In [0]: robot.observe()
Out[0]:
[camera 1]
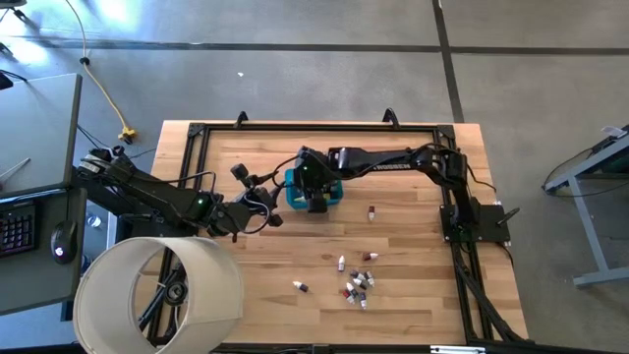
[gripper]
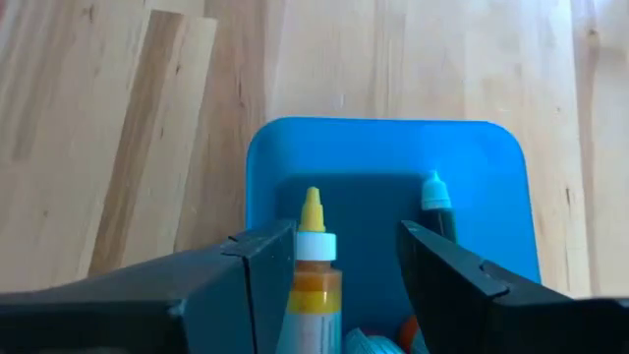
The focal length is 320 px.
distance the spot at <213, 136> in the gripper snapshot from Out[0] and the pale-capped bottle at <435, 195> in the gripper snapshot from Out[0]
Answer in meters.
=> 0.141 m
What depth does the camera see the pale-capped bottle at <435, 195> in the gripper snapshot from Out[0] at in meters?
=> 0.190 m
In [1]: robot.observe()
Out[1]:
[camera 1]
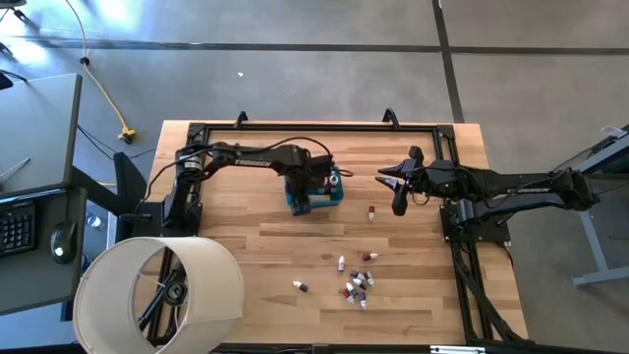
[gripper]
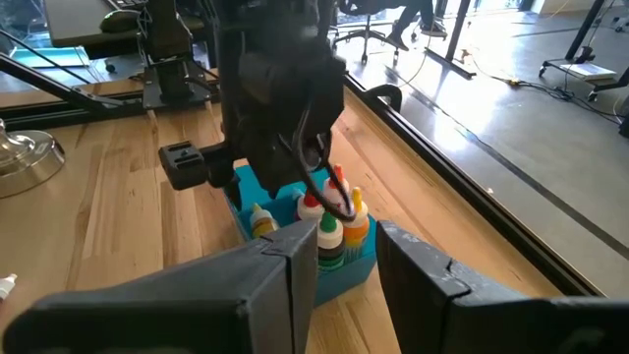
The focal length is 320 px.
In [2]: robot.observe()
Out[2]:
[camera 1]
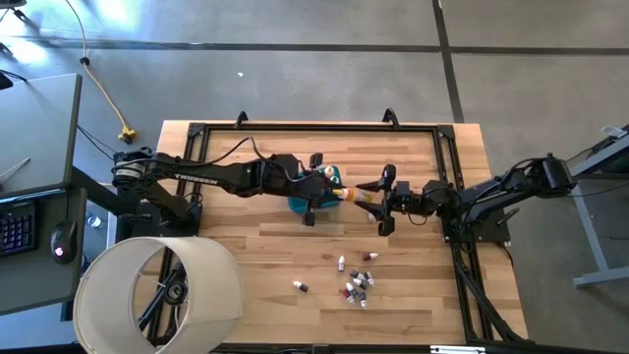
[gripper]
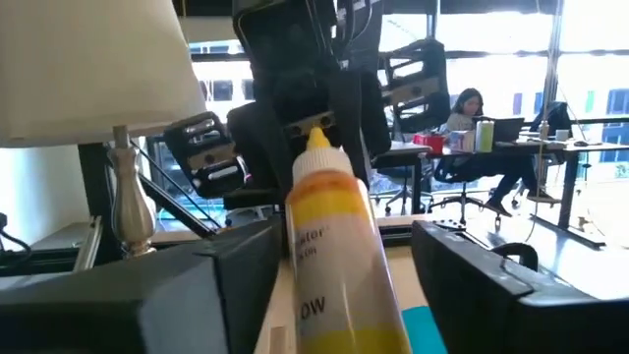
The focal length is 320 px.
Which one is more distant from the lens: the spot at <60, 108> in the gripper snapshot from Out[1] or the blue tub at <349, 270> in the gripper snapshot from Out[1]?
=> the spot at <60, 108> in the gripper snapshot from Out[1]
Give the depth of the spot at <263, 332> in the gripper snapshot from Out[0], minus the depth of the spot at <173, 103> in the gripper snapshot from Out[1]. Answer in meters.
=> -0.539 m
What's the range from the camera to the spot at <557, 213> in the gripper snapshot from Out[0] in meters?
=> 0.210 m
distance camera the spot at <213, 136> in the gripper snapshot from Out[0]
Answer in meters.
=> 0.197 m
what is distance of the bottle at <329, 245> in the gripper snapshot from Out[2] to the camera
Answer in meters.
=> 0.106 m
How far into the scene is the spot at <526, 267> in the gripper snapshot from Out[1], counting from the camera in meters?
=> 0.374 m
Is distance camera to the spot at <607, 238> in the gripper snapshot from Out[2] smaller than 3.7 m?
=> yes
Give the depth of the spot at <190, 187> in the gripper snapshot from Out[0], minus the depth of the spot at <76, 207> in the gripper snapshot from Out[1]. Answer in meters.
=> -0.234 m
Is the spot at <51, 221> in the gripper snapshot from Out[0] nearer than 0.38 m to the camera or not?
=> yes
